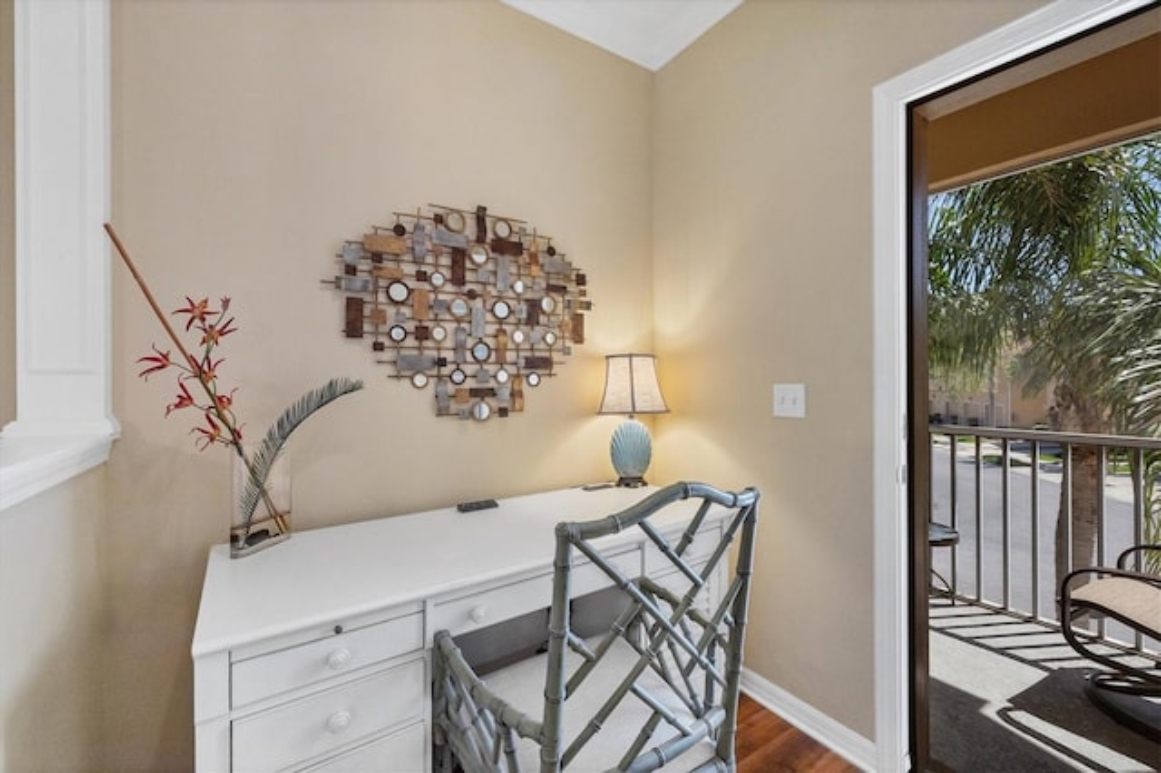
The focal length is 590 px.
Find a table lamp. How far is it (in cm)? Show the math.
Position in the image: (632, 401)
Edges: (630, 354), (632, 485)
Apparent size = sqrt((632 - 630)**2 + (485 - 354)**2) = 131 px
Actual size ~ 45.6 cm
Depth = focal length * actual size / apparent size = 590 * 45.6 / 131 = 205.4 cm
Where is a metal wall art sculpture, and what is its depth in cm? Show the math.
Position in the image: (463, 305)
Edges: (336, 258), (579, 343)
Apparent size = sqrt((579 - 336)**2 + (343 - 258)**2) = 257 px
Actual size ~ 81.4 cm
Depth = focal length * actual size / apparent size = 590 * 81.4 / 257 = 186.9 cm
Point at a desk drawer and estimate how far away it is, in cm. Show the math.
Position in the image: (523, 596)
Edges: (432, 623), (639, 561)
Apparent size = sqrt((639 - 432)**2 + (623 - 561)**2) = 216 px
Actual size ~ 48.4 cm
Depth = focal length * actual size / apparent size = 590 * 48.4 / 216 = 132.2 cm
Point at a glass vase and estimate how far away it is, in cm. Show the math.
Position in the image: (263, 510)
Edges: (253, 552), (280, 450)
Apparent size = sqrt((280 - 253)**2 + (552 - 450)**2) = 106 px
Actual size ~ 25.9 cm
Depth = focal length * actual size / apparent size = 590 * 25.9 / 106 = 144.2 cm
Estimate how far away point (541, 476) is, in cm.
203.5
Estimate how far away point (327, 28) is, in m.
1.644
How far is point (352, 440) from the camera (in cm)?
167.6
